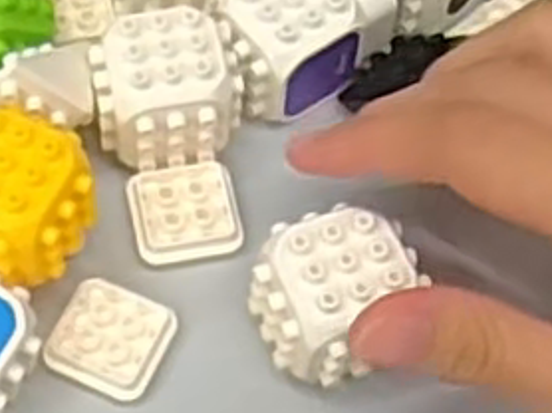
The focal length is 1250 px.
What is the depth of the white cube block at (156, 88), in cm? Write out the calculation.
Endpoints: (164, 8), (164, 169)
True span ≈ 4.2 cm
Span in pixels = 169 - 8 = 161 px
Distance = focal length * true span / span in pixels = 1250 * 4.2 / 161 = 32.6 cm
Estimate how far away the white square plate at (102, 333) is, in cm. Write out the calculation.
Endpoints: (61, 314), (161, 365)
True span ≈ 2.8 cm
Span in pixels = sqrt((161 - 61)^2 + (365 - 314)^2) = 112 px
Distance = focal length * true span / span in pixels = 1250 * 2.8 / 112 = 31.2 cm
